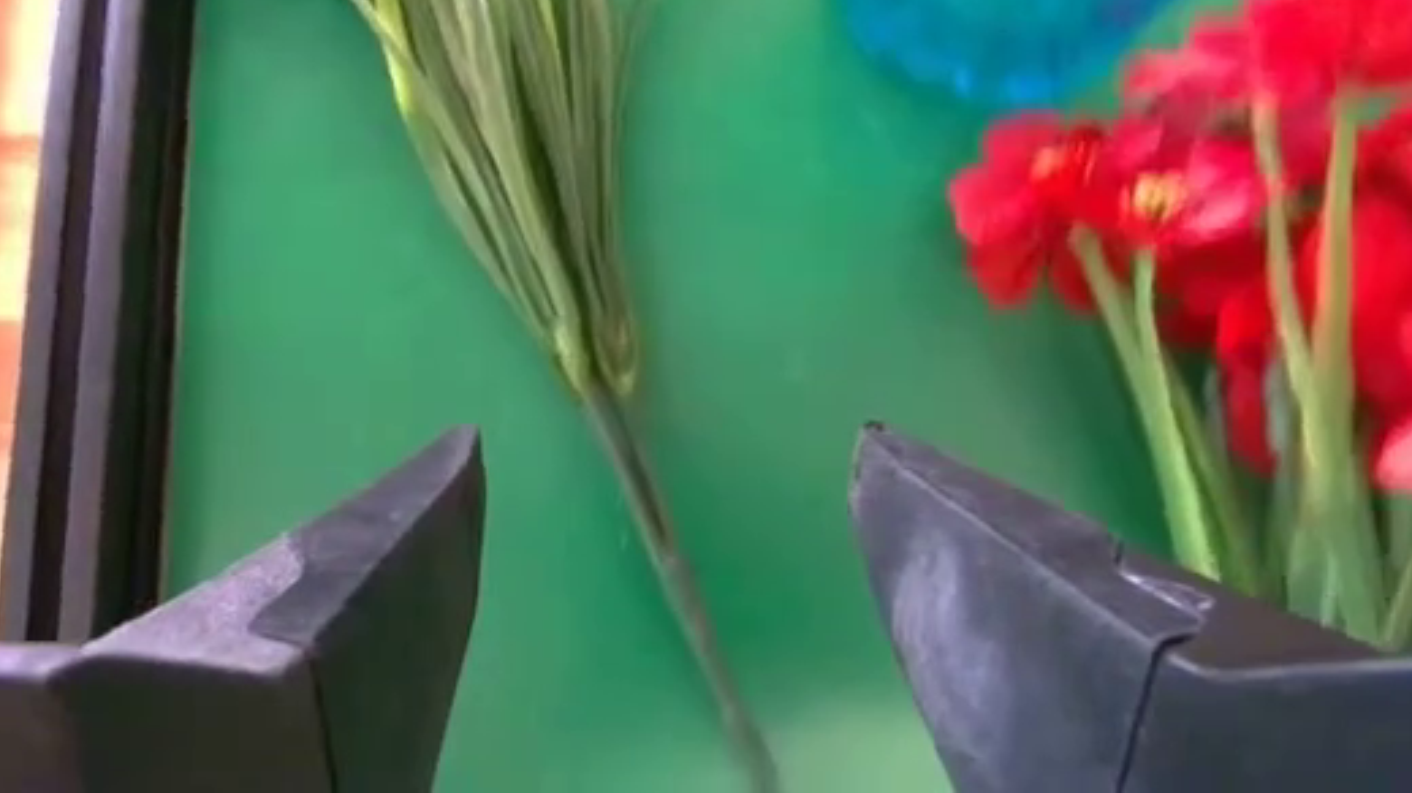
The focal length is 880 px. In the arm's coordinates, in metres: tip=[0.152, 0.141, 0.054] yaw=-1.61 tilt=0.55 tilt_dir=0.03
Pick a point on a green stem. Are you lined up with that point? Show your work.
Green stem: at (606, 411)
Where the gripper would land: (662, 475)
Error right in the picture ~ -0.011 m
Error up in the picture ~ 0.012 m
Picture right, in the arm's axes = (cos(yaw), sin(yaw)) = (cos(-1.61), sin(-1.61)) = (-0.039, -0.999)
Picture up, in the arm's axes = (-sin(yaw), cos(yaw)) = (0.999, -0.039)
Move = error right * picture right + error up * picture up = -0.011 * (-0.039, -0.999) + 0.012 * (0.999, -0.039) = (0.012, 0.011) m
Goal = tip + move = (0.152, 0.141) + (0.012, 0.011) = (0.164, 0.152) m
Distance to move = sqrt(0.012**2 + 0.011**2) = 0.016 m
Lined up (within 0.02 m)? 0.016 < 0.02, so yes
